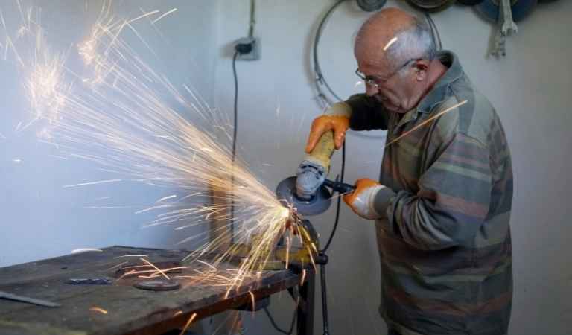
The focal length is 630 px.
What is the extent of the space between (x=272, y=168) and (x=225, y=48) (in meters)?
0.70

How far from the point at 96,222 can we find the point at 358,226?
1293mm

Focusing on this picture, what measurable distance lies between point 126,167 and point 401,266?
130 cm

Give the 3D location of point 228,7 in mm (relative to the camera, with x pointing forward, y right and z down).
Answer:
(3387, -309, -860)

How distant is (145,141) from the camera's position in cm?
284

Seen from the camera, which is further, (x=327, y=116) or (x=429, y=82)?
(x=327, y=116)

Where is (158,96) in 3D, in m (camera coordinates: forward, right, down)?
(2.93, -0.59, -0.33)

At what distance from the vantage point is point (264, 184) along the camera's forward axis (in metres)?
3.39

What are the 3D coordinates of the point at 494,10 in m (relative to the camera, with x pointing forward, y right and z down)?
(2.76, 0.91, -0.68)

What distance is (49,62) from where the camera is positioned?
87.0 inches

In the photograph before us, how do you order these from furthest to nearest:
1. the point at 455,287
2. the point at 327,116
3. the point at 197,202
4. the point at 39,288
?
the point at 197,202 → the point at 327,116 → the point at 455,287 → the point at 39,288

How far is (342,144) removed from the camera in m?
2.38

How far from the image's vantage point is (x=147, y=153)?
2.90m

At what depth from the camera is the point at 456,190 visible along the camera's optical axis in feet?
5.87

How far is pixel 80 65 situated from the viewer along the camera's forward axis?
2.38 m

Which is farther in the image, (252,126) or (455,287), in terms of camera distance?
(252,126)

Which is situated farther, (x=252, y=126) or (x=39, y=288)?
(x=252, y=126)

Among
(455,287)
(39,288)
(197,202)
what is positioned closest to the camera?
(39,288)

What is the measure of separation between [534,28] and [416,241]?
1337mm

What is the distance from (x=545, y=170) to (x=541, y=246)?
0.33 meters

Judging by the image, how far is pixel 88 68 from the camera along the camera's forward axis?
95.5 inches

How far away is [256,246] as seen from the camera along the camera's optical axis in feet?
7.16

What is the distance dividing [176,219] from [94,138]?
84 cm
